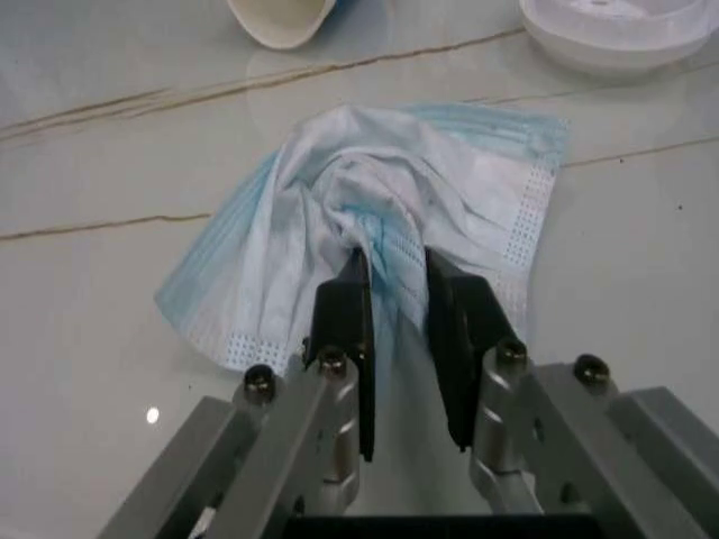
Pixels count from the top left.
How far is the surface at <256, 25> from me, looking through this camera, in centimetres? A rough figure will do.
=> Looks like 24 cm.
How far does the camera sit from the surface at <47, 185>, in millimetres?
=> Somewhere near 192 mm.
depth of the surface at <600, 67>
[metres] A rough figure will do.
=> The surface at <600, 67> sits about 0.18 m away.
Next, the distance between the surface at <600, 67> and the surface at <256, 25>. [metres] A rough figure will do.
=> Roughly 0.20 m in a straight line.
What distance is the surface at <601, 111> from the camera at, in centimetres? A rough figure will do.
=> The surface at <601, 111> sits about 17 cm away.
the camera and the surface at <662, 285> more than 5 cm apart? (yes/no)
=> yes
